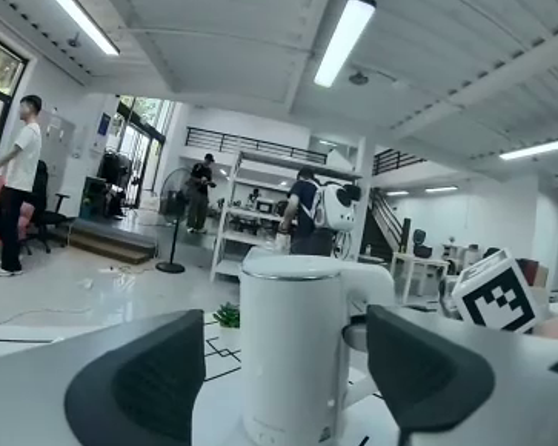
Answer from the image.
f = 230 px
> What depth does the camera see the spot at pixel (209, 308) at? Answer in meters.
2.25m
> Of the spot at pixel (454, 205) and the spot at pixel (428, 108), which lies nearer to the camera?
the spot at pixel (428, 108)
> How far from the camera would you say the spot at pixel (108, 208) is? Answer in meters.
3.98m
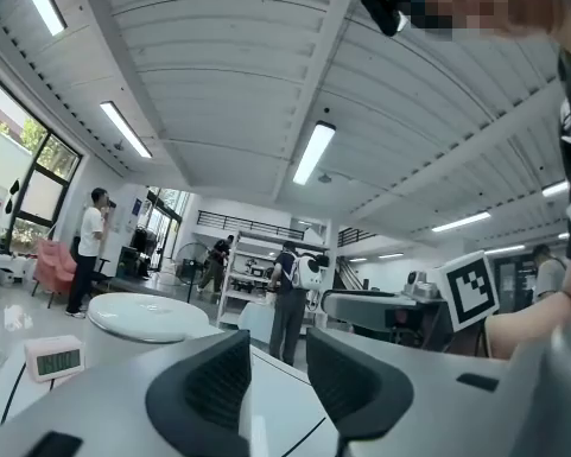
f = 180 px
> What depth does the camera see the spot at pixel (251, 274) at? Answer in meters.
3.14m
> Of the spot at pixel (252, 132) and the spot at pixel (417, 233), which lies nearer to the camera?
the spot at pixel (252, 132)
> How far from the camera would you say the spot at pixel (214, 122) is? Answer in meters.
2.11m
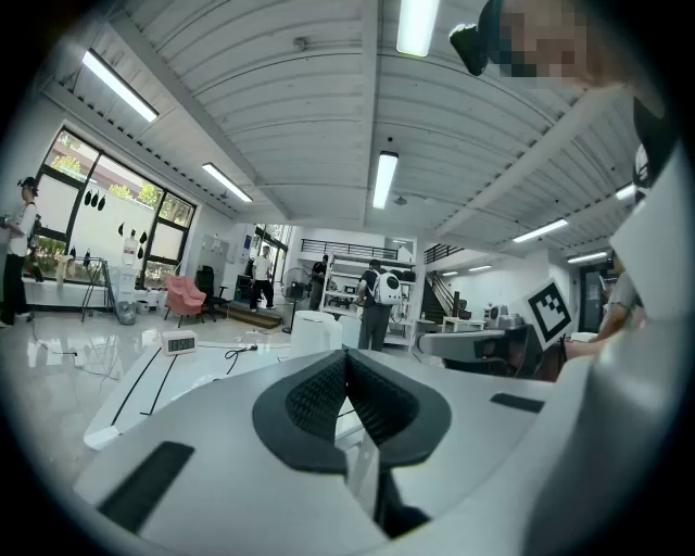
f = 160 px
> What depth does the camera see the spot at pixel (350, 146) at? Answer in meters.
1.74m
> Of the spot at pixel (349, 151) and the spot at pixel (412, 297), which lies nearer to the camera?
the spot at pixel (349, 151)
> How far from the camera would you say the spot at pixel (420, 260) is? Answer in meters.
3.70m
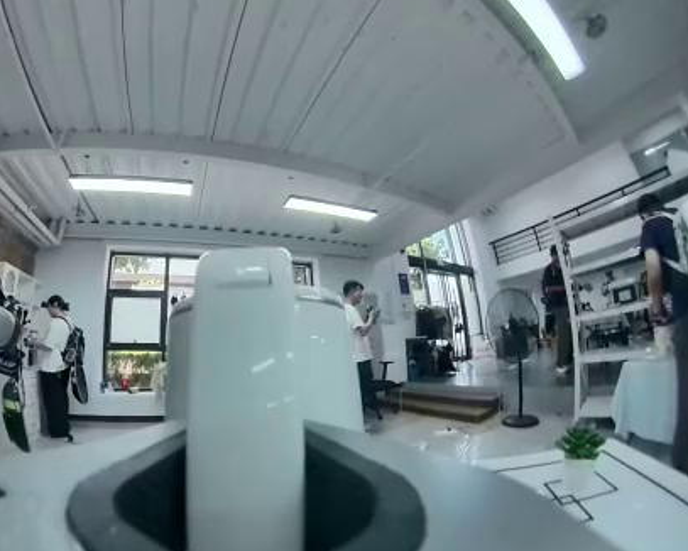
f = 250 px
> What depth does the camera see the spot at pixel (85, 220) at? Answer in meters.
2.36m
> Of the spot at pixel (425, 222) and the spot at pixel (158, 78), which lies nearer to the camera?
the spot at pixel (158, 78)
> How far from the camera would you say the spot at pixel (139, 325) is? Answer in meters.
2.89m
